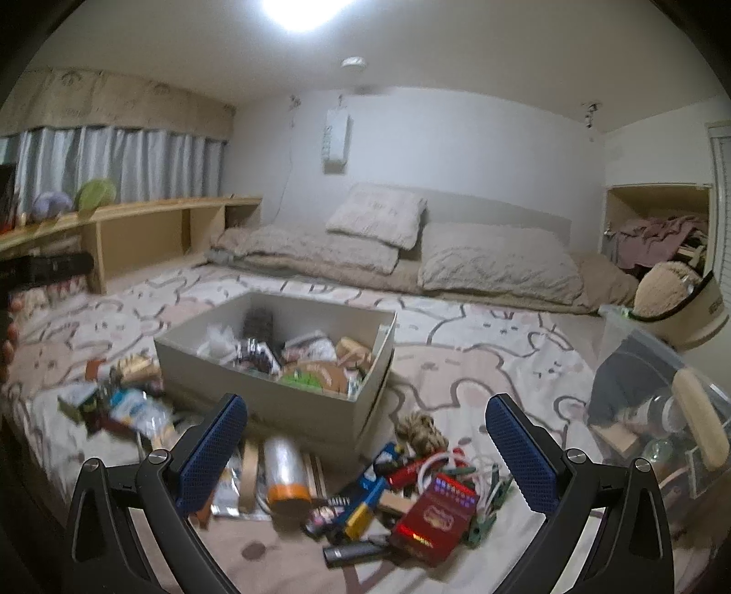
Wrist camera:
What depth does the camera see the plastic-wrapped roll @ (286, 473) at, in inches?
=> The camera is 9.0 in from the plastic-wrapped roll @ (286, 473).
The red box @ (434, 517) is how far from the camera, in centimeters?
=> That's 19.8 cm.
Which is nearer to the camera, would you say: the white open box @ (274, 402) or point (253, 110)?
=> The white open box @ (274, 402) is closest.
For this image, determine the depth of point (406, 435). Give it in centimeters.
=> The depth is 34.4 cm.
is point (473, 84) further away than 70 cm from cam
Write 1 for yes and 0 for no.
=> 1
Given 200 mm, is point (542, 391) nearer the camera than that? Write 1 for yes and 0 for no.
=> 0
